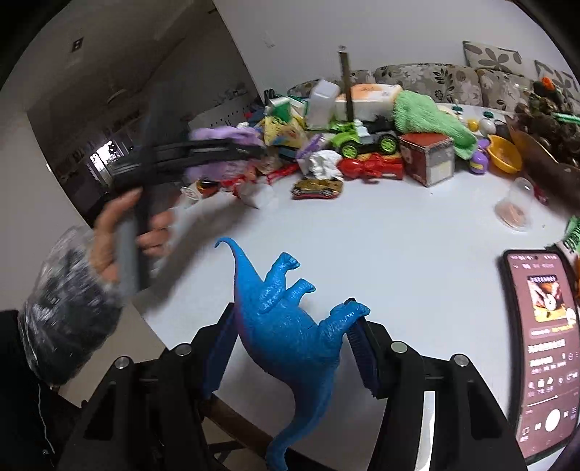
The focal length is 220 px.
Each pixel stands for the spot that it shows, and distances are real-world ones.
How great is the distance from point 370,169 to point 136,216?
0.269 meters

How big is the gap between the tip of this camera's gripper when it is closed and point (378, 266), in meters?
0.088

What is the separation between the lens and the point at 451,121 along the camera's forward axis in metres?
0.190

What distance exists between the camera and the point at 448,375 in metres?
0.056

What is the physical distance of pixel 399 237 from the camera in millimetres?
188

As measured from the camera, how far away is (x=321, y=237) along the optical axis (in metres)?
0.226

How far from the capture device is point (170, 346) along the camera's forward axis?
196 mm

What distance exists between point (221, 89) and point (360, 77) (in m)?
2.636

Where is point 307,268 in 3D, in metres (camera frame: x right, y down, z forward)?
(0.014, 0.014, 0.205)

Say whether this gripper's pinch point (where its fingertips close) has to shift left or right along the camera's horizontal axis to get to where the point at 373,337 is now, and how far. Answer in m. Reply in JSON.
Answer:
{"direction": "right", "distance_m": 0.033}

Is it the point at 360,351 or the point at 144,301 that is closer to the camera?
the point at 360,351

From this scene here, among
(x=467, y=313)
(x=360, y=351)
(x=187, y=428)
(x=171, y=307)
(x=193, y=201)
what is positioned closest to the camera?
(x=187, y=428)

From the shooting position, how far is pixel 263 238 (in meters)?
0.261

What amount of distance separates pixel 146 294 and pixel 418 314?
0.341m

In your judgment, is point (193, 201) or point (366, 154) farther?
point (193, 201)

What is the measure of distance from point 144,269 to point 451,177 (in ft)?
1.182

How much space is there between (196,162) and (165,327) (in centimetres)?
18.2

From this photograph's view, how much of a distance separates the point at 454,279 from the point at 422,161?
141 millimetres

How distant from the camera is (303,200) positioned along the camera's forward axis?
288mm

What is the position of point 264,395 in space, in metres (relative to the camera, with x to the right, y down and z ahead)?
(-0.020, 0.100, 0.134)

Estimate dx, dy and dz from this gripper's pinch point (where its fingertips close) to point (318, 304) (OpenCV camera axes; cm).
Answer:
(2.0, 0.5, 4.5)

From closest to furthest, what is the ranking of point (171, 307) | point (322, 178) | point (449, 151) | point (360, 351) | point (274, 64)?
point (360, 351) → point (449, 151) → point (171, 307) → point (322, 178) → point (274, 64)

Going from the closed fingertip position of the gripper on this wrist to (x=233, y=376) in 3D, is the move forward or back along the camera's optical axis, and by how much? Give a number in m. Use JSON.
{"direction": "forward", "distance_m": 0.023}

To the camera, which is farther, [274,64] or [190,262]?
[274,64]

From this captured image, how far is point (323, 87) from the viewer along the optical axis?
0.865 feet

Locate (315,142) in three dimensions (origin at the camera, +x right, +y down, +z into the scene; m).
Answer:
(0.032, -0.153, 0.284)

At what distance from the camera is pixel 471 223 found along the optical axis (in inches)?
6.43
